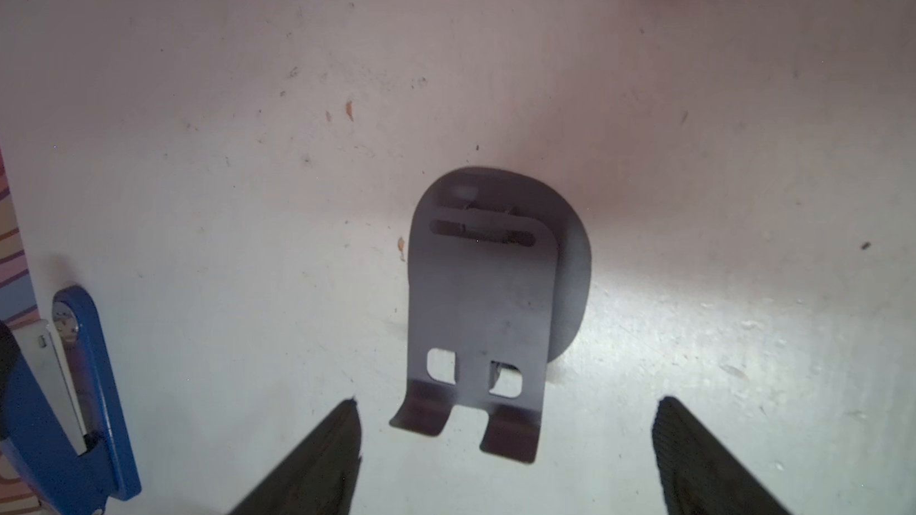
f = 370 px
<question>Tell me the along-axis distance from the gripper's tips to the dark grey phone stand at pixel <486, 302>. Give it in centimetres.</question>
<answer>5 centimetres.</answer>
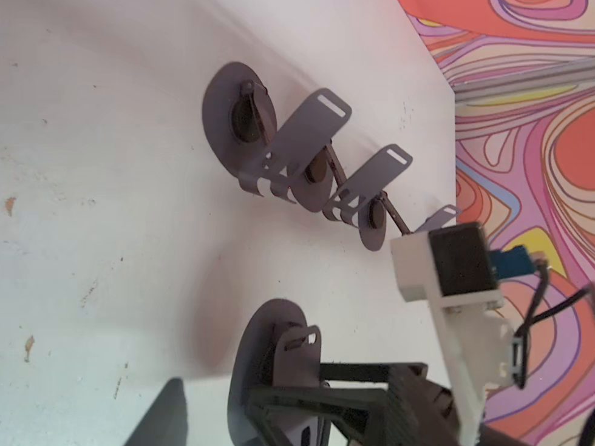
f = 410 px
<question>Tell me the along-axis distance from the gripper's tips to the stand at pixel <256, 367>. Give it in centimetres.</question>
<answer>10 centimetres.</answer>
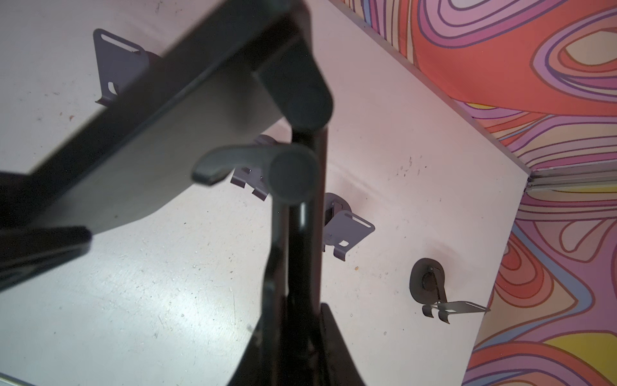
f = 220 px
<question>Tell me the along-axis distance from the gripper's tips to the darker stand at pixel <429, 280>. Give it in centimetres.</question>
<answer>25 centimetres.</answer>
